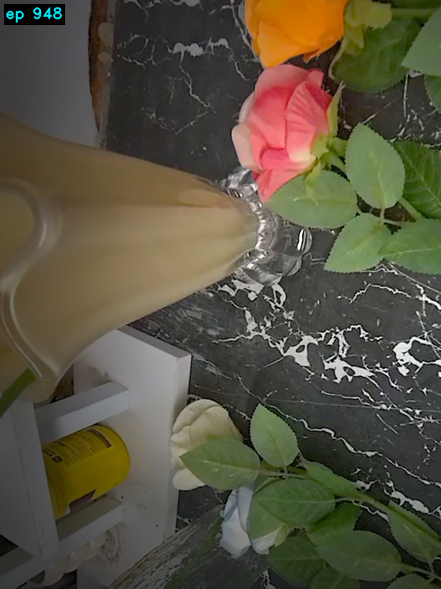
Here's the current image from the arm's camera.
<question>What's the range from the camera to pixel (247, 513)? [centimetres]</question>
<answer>39.5</answer>
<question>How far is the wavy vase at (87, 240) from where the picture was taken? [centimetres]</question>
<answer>21.9</answer>
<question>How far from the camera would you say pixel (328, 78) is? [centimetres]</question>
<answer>34.9</answer>
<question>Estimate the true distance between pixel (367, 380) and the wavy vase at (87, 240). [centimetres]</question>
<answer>23.4</answer>
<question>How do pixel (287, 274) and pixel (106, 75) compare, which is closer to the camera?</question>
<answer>pixel (287, 274)</answer>
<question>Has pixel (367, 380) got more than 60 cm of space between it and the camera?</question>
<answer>No</answer>
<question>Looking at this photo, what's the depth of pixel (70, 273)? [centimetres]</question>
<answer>21.7</answer>
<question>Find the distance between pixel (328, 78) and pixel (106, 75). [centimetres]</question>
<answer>21.8</answer>
